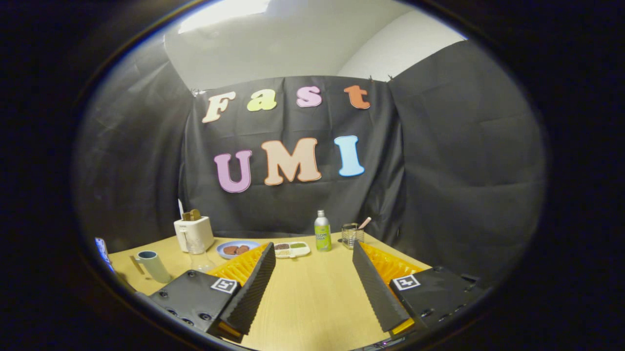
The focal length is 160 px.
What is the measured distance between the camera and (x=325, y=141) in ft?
3.520

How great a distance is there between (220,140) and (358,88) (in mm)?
1221

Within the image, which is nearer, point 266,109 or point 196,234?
point 196,234

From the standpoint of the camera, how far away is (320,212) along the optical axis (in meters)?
0.638

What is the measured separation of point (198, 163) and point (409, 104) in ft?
5.429

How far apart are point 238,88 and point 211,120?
44.1cm

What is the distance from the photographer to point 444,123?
0.623m

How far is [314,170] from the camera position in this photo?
1.045 metres

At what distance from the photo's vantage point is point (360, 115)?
1078 millimetres

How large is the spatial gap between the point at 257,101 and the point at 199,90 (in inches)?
38.13

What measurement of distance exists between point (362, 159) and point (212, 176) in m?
1.091

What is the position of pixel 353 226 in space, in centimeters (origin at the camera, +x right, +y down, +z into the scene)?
(17.8, 24.6, 72.1)

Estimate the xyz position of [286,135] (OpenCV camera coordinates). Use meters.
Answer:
(-0.210, -0.372, 1.071)

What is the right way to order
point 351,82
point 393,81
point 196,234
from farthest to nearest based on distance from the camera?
point 351,82, point 393,81, point 196,234

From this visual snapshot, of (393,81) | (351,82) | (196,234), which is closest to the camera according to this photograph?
(196,234)

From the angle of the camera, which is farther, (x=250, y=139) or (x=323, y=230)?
(x=250, y=139)

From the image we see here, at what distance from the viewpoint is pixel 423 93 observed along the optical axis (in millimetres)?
716

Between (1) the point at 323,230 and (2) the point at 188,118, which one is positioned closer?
(1) the point at 323,230

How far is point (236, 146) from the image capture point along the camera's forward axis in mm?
1056

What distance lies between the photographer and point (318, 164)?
1052 millimetres

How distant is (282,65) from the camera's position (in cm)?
118.5

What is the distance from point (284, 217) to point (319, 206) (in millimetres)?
246

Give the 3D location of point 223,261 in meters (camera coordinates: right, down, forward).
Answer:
(-0.378, 0.372, 0.499)
